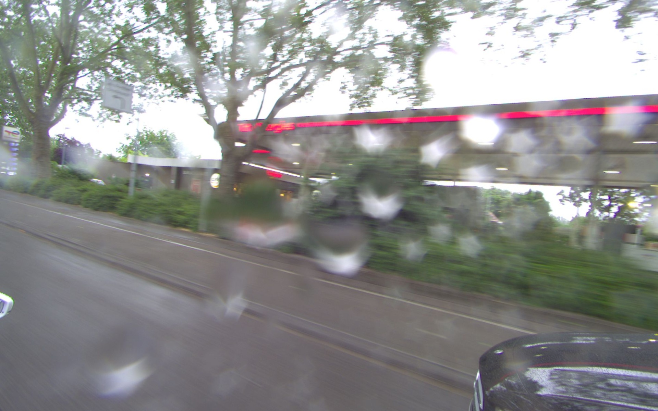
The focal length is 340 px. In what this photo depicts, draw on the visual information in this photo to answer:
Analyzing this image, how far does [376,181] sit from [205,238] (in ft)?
18.8

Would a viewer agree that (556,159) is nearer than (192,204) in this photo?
No

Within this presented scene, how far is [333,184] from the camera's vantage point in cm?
857

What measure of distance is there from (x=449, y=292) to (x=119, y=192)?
16.2m

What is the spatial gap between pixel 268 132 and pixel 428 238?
12780mm

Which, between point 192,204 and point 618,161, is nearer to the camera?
point 192,204

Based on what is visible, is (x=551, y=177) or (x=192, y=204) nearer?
(x=192, y=204)

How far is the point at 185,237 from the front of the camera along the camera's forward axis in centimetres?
1031

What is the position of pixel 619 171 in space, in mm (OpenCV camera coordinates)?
(15704, -2275, 18349)

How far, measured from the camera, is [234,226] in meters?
11.0

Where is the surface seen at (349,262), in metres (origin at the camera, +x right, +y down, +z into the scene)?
(0.49, 1.19, 8.78)

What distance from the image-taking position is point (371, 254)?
849cm

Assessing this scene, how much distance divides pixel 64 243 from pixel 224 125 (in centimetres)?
1041

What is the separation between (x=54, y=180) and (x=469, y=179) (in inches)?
1171

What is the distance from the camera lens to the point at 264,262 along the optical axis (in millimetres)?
7944

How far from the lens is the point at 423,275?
7570mm

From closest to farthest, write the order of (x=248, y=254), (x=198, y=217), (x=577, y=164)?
(x=248, y=254) < (x=198, y=217) < (x=577, y=164)

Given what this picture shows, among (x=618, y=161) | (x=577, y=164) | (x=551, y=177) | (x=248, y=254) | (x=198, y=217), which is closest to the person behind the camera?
(x=248, y=254)

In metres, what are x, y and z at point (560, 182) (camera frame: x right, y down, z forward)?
(16.52, -2.26, 24.31)

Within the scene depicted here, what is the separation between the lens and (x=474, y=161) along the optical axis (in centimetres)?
2011

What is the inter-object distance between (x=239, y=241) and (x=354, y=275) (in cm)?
401

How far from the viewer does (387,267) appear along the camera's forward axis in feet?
26.9

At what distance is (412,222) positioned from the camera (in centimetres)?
923
